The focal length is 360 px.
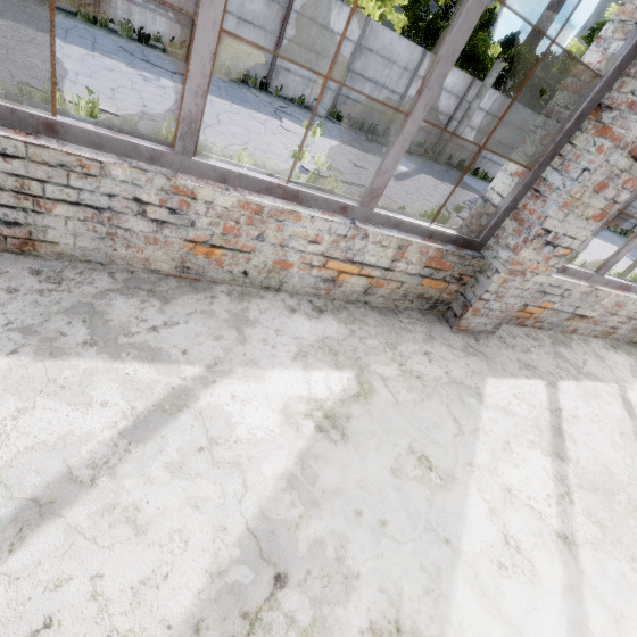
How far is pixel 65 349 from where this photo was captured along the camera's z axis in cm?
179

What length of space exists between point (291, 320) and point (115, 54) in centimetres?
1172

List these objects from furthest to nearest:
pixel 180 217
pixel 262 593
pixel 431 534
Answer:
1. pixel 180 217
2. pixel 431 534
3. pixel 262 593

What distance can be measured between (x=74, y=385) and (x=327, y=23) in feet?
54.7

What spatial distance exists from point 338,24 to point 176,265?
15833mm

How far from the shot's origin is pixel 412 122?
2.27 m

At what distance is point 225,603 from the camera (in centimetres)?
137

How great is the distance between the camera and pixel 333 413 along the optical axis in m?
2.20

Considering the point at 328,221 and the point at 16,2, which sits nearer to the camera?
the point at 328,221

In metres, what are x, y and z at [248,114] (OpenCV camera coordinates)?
(-2.12, -6.21, 10.72)

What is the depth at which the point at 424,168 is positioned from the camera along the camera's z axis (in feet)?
50.8

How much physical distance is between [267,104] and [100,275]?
12.9m

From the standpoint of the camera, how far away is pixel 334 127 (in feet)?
46.3

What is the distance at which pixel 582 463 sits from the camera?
2.84 m

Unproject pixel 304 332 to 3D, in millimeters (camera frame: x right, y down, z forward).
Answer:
(-103, 96, 2621)

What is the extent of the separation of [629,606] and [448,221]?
399 inches

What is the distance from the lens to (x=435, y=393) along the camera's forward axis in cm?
273

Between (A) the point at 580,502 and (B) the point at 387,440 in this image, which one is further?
(A) the point at 580,502

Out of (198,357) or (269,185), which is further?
(269,185)

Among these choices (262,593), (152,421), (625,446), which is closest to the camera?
(262,593)

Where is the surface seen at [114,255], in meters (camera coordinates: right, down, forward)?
(-1.28, -0.40, 2.25)

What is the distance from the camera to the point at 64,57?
26.4ft

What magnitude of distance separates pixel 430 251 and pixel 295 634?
2543mm
